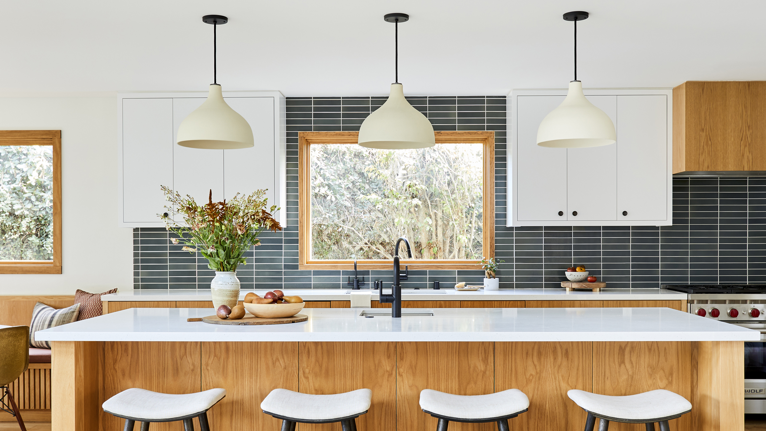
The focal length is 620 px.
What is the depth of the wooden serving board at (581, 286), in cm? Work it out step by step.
Edges: (561, 285), (605, 286)
Actual size ≈ 31.3 cm
Apparent size = √((605 - 561)² + (286 - 285)²) = 44 px
Distance from the camera = focal length · actual size / apparent size = 620 · 31.3 / 44 = 441.0 cm
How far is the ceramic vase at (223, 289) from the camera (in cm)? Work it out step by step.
Edges: (217, 270), (217, 307)
Actual size ≈ 17.5 cm
Apparent size = 307 - 270 = 37 px
Distance from the camera = focal length · actual size / apparent size = 620 · 17.5 / 37 = 293.2 cm
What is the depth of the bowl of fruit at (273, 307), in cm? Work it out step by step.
Edges: (243, 304), (304, 304)
Actual size ≈ 27.4 cm
Apparent size = 304 - 243 = 61 px
Distance from the camera = focal length · actual size / apparent size = 620 · 27.4 / 61 = 278.5 cm
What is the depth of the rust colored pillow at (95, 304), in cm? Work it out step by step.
Edges: (75, 291), (117, 291)
Actual size ≈ 29.5 cm
Apparent size = 117 - 75 = 42 px
Distance from the camera = focal length · actual size / apparent size = 620 · 29.5 / 42 = 435.5 cm
